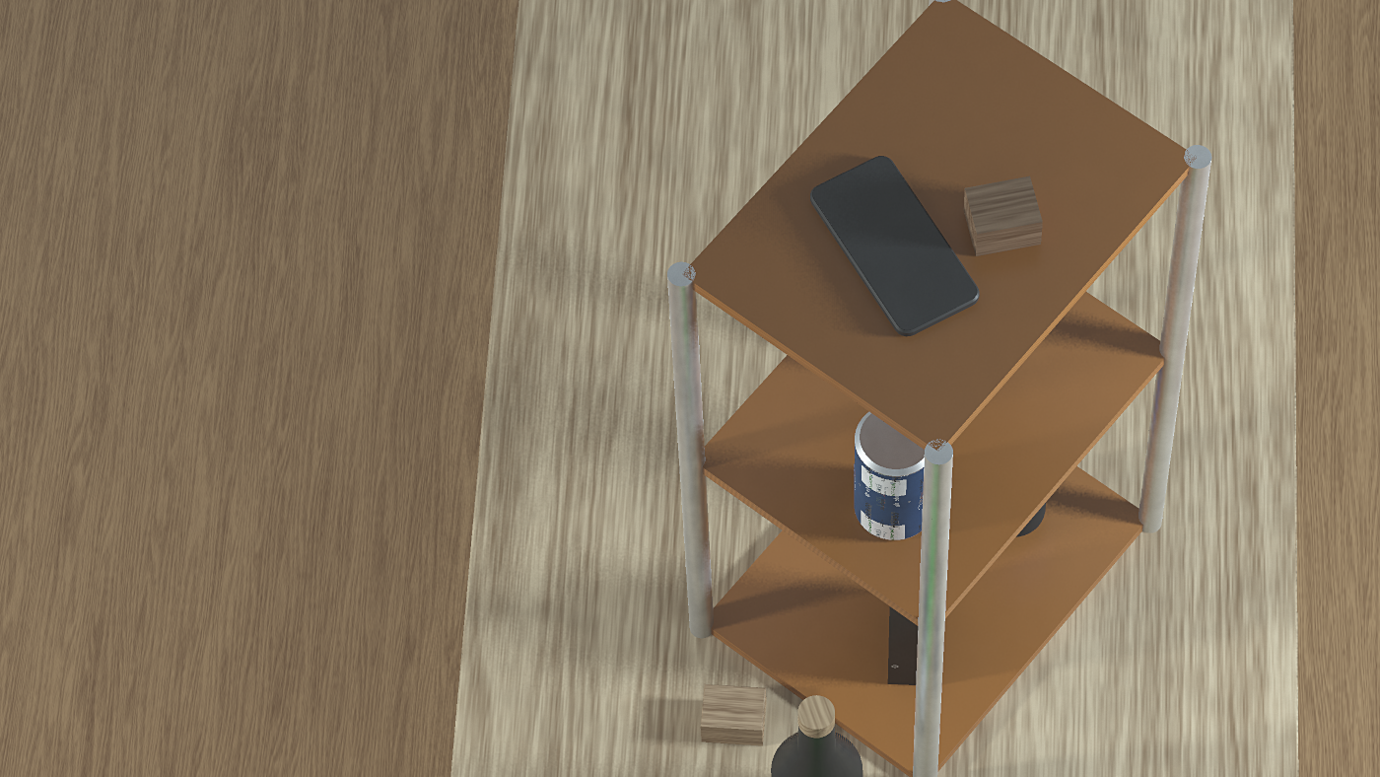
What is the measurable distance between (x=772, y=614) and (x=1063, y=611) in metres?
0.257

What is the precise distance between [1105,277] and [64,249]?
1.446m

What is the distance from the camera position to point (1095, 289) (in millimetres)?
4269

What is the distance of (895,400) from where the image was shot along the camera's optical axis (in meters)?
3.507

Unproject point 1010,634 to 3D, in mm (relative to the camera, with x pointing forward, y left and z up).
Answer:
(4091, -282, -217)

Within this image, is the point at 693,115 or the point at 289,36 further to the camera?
the point at 289,36

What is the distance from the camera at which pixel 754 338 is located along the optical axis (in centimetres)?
425.4

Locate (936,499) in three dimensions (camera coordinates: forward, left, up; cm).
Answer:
(353.0, -18.8, -8.4)

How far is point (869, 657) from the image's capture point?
4084mm

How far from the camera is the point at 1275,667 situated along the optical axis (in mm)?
4082

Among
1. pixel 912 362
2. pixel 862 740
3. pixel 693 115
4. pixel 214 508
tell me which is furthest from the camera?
pixel 214 508

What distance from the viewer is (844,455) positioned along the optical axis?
150.92 inches

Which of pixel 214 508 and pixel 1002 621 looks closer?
pixel 1002 621

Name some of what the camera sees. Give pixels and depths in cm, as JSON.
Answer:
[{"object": "can", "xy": [887, 480], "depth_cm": 369.8}]

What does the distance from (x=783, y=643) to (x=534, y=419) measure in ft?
1.060

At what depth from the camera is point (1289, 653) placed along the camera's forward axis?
4088mm

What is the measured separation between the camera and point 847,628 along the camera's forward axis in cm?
409.8

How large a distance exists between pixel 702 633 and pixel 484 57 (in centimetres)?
139.1
